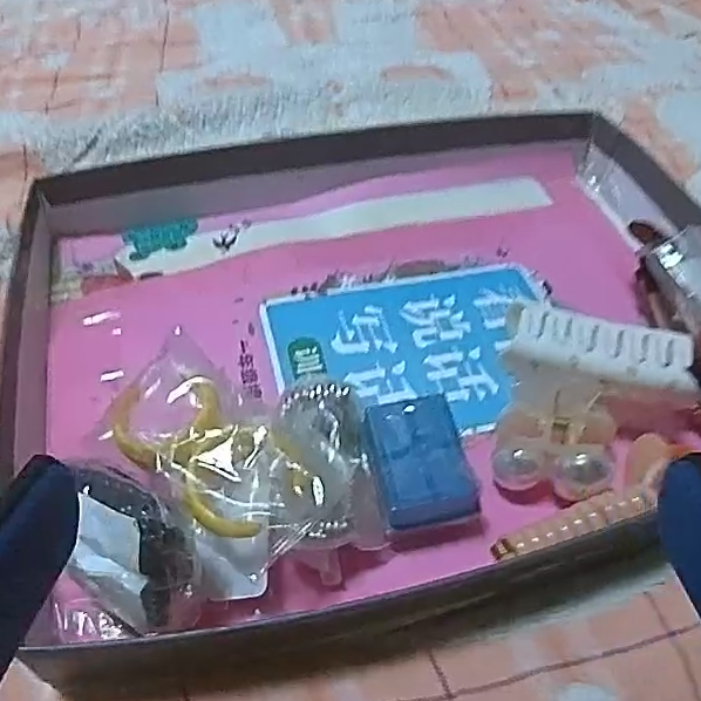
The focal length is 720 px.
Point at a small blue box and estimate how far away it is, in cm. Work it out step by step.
Pixel: (413, 444)
Opposite edges: (371, 474), (462, 451)
Size in pixels = sqrt((462 - 371)^2 + (474 - 451)^2) = 94 px
Actual size: about 3.0 cm
Depth = focal length * actual size / size in pixels = 720 * 3.0 / 94 = 23.0 cm
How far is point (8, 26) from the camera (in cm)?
54.6
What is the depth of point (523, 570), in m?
0.194
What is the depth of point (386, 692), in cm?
18.8
